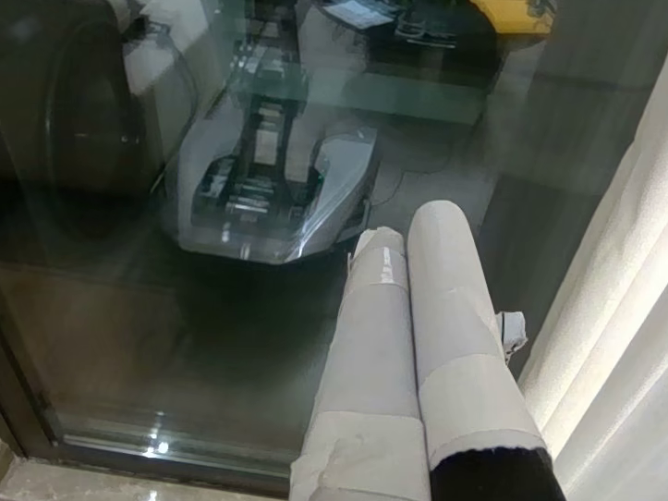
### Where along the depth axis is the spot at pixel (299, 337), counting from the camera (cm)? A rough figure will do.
89 centimetres, roughly.

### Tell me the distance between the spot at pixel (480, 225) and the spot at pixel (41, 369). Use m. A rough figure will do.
Estimated: 0.80 metres.

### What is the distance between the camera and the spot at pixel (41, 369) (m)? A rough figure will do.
Depth: 1.04 metres.

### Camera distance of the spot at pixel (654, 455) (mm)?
851 millimetres.

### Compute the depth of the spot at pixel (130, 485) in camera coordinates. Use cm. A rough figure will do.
The camera is 117 centimetres from the spot at pixel (130, 485).

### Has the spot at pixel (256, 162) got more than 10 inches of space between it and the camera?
yes

